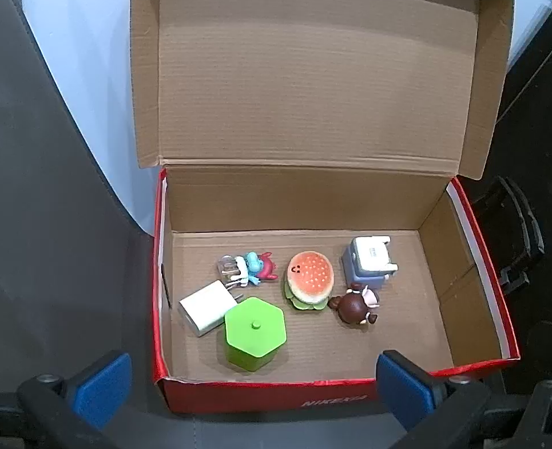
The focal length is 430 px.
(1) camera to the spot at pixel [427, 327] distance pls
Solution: ~17.0 in.
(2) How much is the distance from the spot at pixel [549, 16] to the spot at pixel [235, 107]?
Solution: ~13.4 in.
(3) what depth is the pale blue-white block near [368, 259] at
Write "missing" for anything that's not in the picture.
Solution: ~16.5 in.
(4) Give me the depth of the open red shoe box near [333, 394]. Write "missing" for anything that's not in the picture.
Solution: ~12.6 in.
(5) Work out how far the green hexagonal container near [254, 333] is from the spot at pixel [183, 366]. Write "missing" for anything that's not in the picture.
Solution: ~3.1 in.
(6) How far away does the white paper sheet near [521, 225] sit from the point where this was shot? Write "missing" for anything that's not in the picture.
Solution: missing
